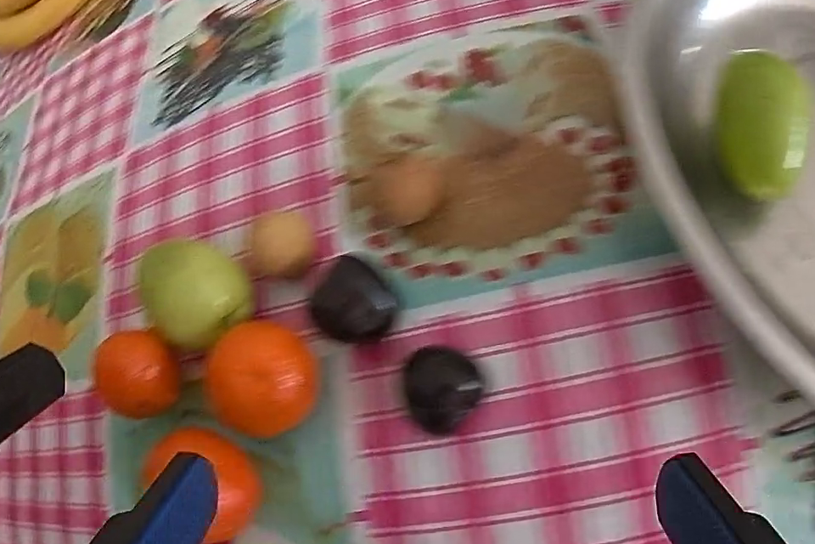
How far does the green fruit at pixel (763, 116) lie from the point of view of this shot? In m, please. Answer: 0.13 m.
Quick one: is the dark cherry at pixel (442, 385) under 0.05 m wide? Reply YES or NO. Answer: YES.
